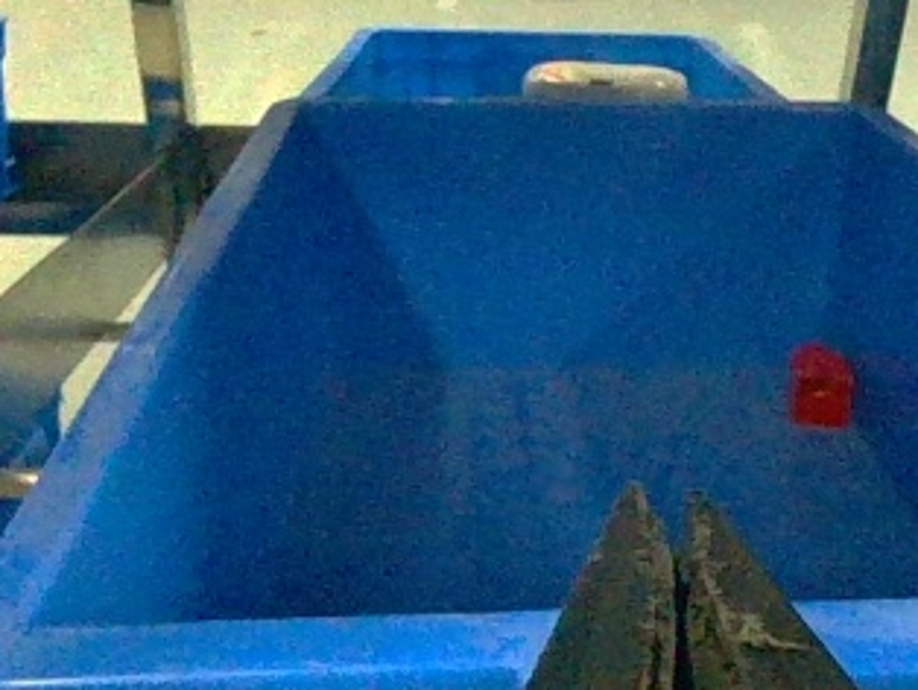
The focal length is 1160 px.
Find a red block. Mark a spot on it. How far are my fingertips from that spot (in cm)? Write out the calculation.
Where the fingertips would meet: pixel (657, 518), depth ~ 10.1 cm
Red block: pixel (822, 387), depth ~ 66.4 cm
Forward = object depth - fingertip depth = 66.4 - 10.1 = 56.3 cm
Right of the fingertips ~ 14.5 cm
Down from the fingertips ~ 5.3 cm
Straight-line distance = sqrt(forward**2 + right**2 + down**2) = sqrt(56.3**2 + 14.5**2 + 5.3**2) = 58.4 cm
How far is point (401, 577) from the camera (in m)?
0.54
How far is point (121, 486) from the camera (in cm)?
30.6
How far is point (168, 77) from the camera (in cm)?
107.4
